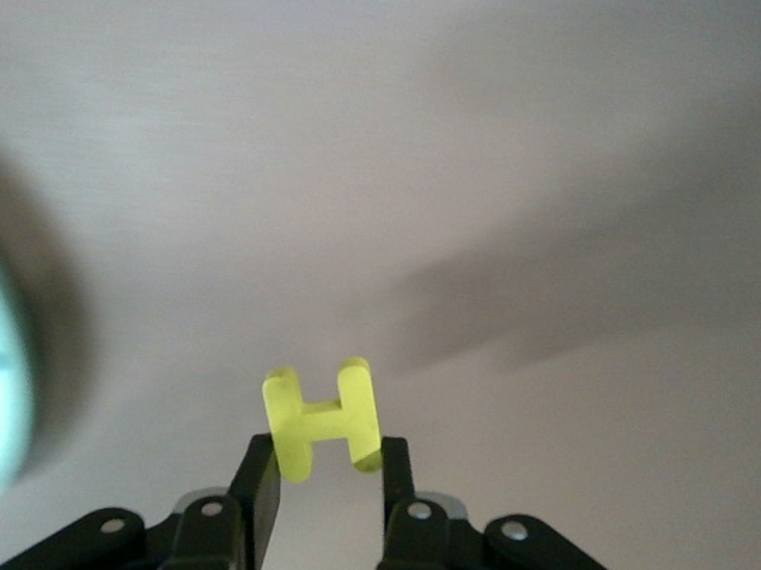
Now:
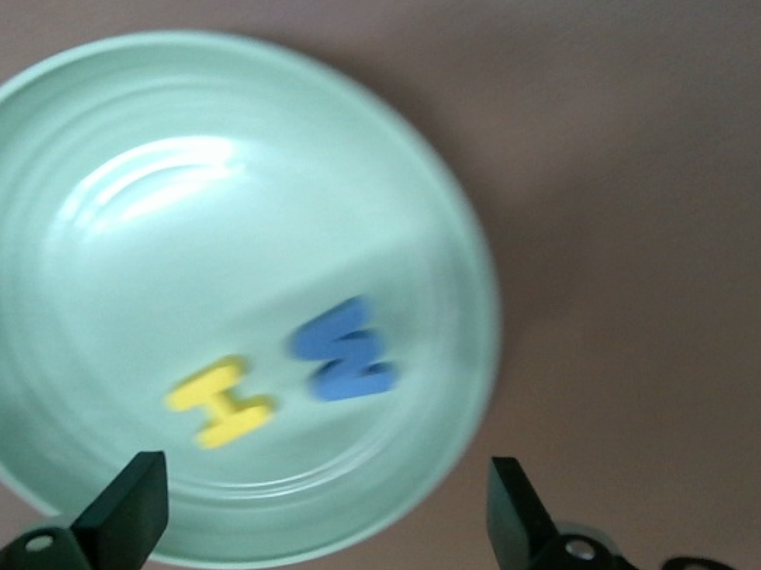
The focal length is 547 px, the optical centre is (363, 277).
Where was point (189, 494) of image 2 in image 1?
out of view
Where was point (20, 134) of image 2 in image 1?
out of view
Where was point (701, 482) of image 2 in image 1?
hidden
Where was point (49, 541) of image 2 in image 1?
on the gripper
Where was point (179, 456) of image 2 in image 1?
out of view
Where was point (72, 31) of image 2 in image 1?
out of view
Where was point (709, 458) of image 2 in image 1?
hidden
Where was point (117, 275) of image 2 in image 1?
out of view
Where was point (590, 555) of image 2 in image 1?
on the gripper
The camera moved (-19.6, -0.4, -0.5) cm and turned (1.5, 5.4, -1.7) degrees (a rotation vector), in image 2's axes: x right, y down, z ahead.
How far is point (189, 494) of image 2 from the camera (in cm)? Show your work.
In image 1: out of view, so can't triangulate
Depth ≈ 22.9 cm
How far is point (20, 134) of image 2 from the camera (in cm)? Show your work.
In image 1: out of view, so can't triangulate
Depth ≈ 17.8 cm
